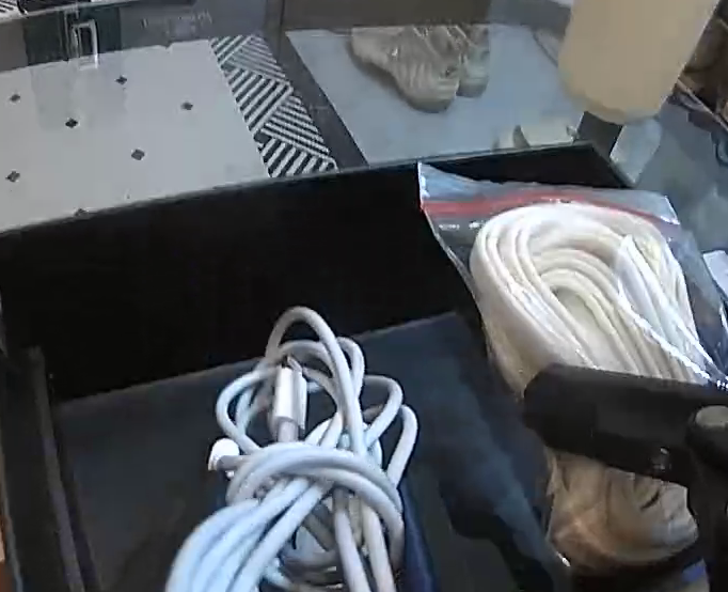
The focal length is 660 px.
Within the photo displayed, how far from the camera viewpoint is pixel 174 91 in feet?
1.026

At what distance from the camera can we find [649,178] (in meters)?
0.325

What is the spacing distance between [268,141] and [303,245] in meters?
0.136

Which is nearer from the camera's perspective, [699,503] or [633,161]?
[699,503]

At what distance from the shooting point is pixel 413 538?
0.095 m

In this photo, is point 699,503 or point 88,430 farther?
point 88,430

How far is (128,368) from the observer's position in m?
0.177

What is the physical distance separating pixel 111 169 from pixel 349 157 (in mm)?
107

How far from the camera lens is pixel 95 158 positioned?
26.7 cm

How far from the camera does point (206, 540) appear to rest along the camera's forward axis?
0.293ft

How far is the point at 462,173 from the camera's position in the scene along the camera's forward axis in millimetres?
179

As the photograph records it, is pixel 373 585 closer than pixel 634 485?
Yes

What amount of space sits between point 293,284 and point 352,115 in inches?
6.52

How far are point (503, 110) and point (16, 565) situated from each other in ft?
1.068

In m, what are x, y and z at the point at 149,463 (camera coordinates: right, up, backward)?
(-0.058, -0.046, -0.169)

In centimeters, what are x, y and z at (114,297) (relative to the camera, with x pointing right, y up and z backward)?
(-6.4, 0.0, -16.0)

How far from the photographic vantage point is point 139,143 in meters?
0.279

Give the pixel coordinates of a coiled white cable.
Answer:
(299, 572)

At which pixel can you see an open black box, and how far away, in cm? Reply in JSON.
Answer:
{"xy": [203, 240], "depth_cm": 16.1}
